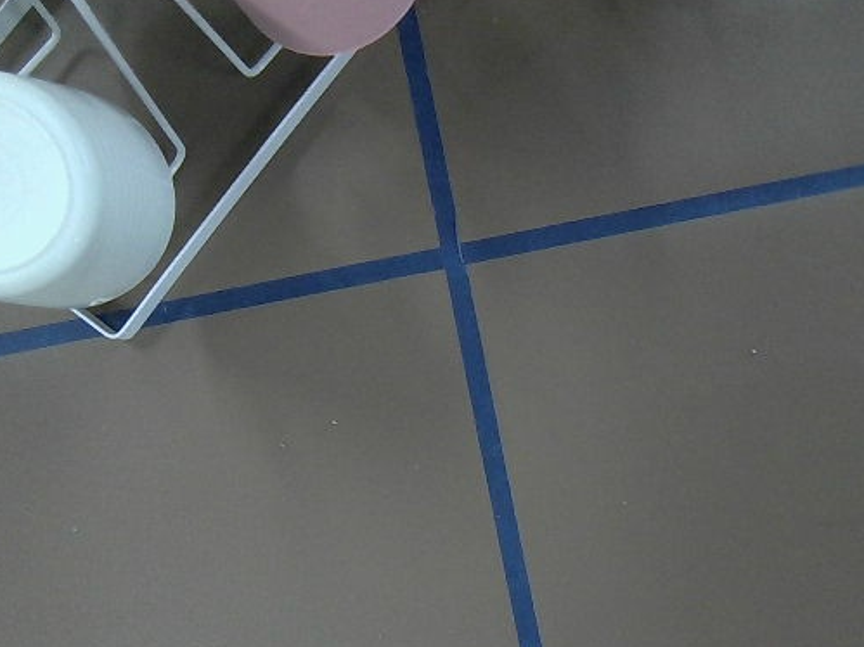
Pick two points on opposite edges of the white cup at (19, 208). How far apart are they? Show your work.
Real size ≈ 5.6 cm
Edges: (4, 299), (41, 82)
Size in pixels = sqrt((41 - 4)^2 + (299 - 82)^2) = 220 px
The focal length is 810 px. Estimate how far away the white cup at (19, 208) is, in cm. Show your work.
Depth = focal length * real size / size in pixels = 810 * 5.6 / 220 = 20.6 cm
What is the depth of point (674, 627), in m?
0.36
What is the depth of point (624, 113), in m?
0.36
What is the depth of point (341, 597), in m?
0.36
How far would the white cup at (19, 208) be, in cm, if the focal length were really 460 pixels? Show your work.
Depth = focal length * real size / size in pixels = 460 * 5.6 / 220 = 11.7 cm
